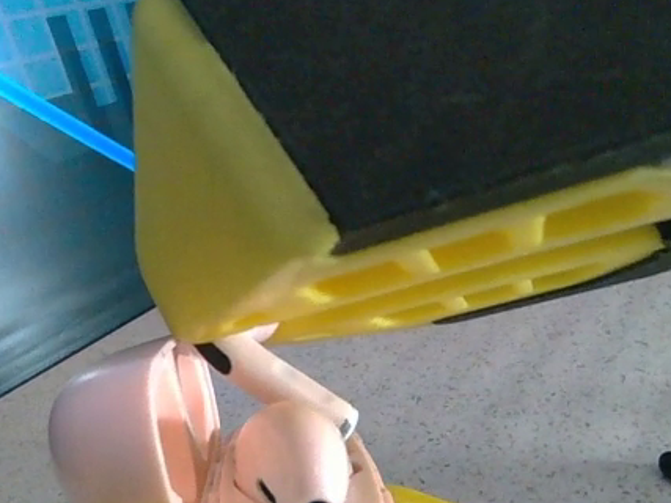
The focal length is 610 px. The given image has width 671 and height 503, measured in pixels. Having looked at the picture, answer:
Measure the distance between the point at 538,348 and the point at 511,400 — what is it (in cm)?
6.3

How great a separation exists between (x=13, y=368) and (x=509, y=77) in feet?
1.921

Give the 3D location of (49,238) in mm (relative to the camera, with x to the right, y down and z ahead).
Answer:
(-267, -13, 555)

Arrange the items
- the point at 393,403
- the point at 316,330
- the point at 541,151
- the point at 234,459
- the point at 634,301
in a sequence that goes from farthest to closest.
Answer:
the point at 634,301
the point at 393,403
the point at 316,330
the point at 234,459
the point at 541,151

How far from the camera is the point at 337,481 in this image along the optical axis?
6.1cm

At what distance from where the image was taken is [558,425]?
13.87 inches

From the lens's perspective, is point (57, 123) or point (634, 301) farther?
point (57, 123)

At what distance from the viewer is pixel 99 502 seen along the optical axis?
5.9 cm

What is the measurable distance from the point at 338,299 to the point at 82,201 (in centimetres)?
56.9

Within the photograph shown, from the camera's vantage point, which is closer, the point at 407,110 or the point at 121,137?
the point at 407,110

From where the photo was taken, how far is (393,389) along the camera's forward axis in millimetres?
417

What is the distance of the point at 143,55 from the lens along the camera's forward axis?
6.1 cm

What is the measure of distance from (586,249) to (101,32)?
1.995 ft

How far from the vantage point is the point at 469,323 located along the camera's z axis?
0.481 meters

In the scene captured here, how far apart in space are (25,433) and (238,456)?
469mm

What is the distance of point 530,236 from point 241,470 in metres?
0.038

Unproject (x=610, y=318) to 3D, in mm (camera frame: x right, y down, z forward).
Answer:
(197, 49, 448)

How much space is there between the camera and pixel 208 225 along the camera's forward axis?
61mm

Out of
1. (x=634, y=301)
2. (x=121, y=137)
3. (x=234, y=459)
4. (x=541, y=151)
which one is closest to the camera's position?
(x=541, y=151)

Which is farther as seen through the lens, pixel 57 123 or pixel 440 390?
pixel 57 123

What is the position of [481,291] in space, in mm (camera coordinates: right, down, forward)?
(22, 6, 92)

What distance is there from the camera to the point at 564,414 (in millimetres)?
360

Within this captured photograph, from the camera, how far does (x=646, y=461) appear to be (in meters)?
0.314
